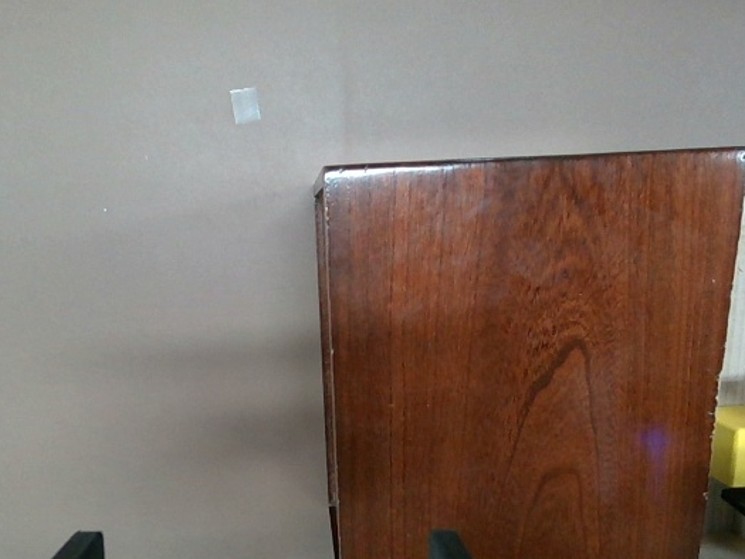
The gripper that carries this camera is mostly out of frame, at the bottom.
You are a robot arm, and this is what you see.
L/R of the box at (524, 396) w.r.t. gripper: right
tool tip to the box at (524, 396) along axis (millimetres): 195
